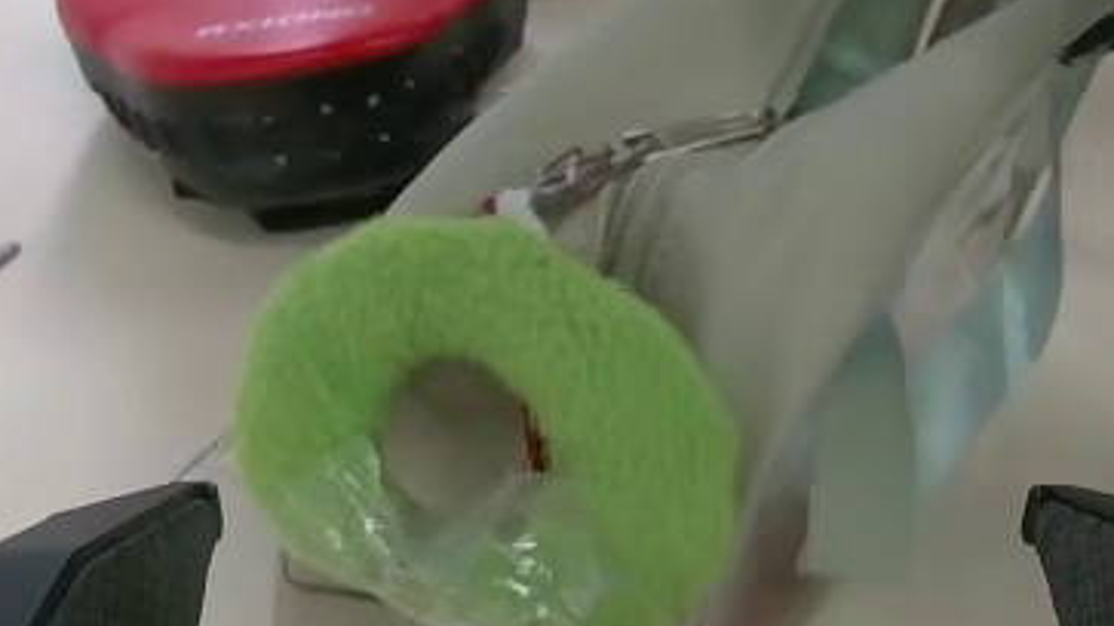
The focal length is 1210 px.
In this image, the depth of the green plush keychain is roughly 17.0 cm.
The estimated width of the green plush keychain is 7.5 cm.
